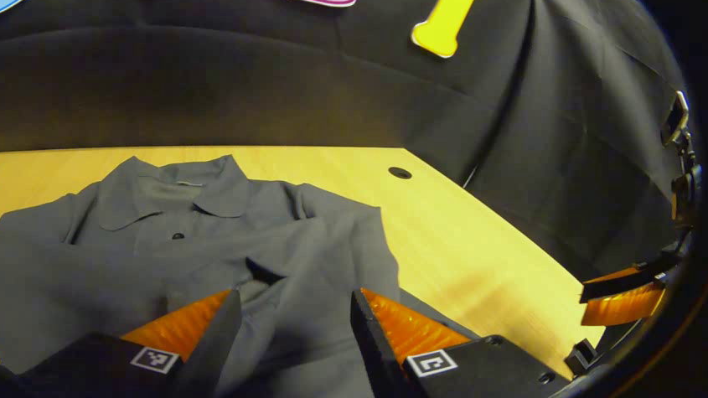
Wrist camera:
(1) Estimate the camera's range to the spot at x=188, y=116.
Solution: I'd say 359mm.
(2) Estimate the camera's range to the spot at x=421, y=20.
Solution: I'd say 411mm.
(3) Estimate the camera's range to the spot at x=144, y=90.
Solution: I'd say 280mm.
